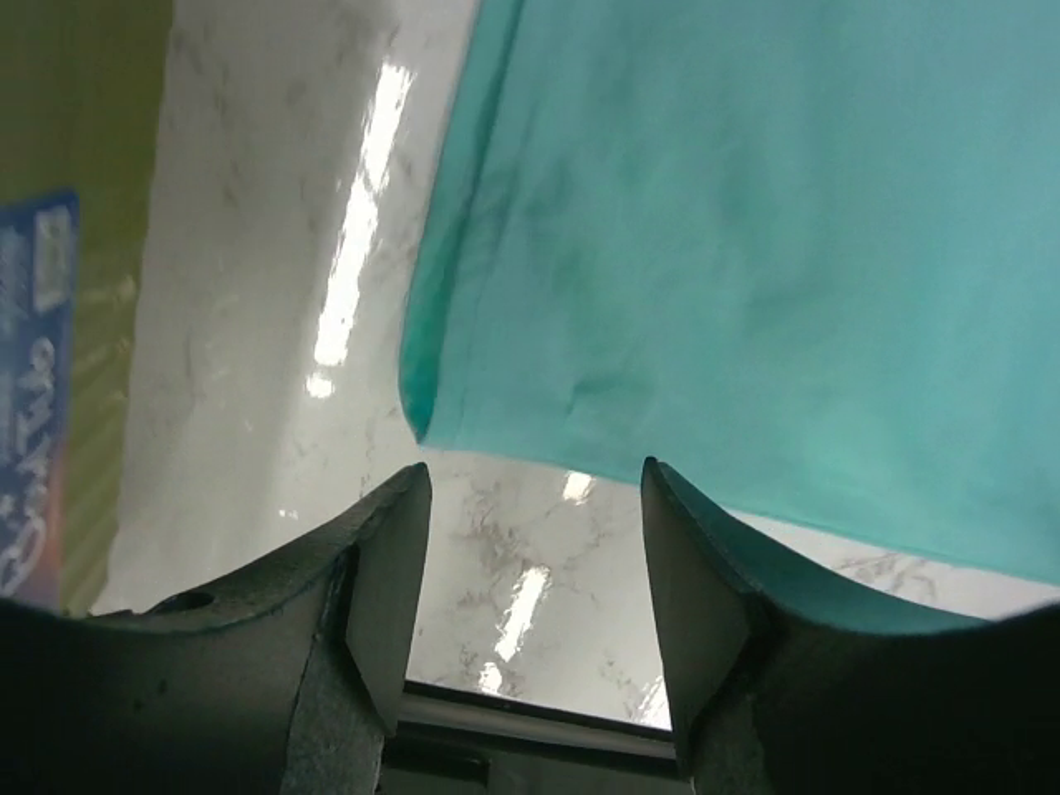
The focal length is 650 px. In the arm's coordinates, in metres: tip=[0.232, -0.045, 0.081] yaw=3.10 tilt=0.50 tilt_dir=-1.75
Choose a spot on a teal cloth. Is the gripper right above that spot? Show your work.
Teal cloth: at (741, 239)
Where the gripper would land: (518, 376)
Error right in the image ≈ 0.069 m
Error up in the image ≈ 0.044 m
Image right, in the arm's axes = (cos(yaw), sin(yaw)) = (cos(3.10), sin(3.10)) = (-0.999, 0.042)
Image up, in the arm's axes = (-sin(yaw), cos(yaw)) = (-0.042, -0.999)
Move = error right · image right + error up · image up = 0.069 · (-0.999, 0.042) + 0.044 · (-0.042, -0.999) = (-0.071, -0.041) m
New position = tip + move = (0.232, -0.045) + (-0.071, -0.041) = (0.161, -0.086) m
Distance to move = √((-0.071)² + (-0.041)²) = 0.082 m
Lined up (within 0.02 m)? 0.082 ≥ 0.02, so no
